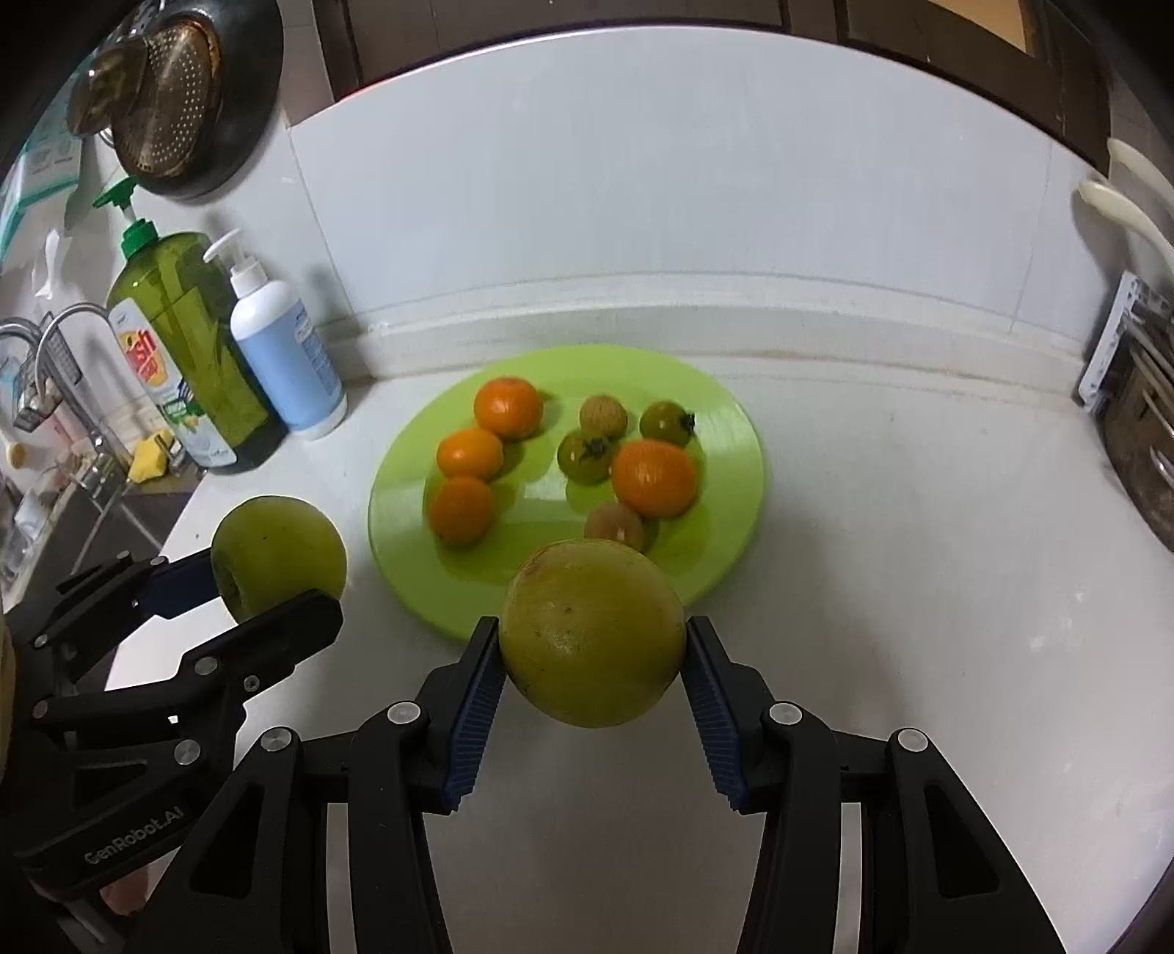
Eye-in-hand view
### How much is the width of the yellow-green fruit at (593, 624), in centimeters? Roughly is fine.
Roughly 4 centimeters.

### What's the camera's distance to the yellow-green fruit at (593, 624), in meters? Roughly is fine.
Roughly 0.10 meters.

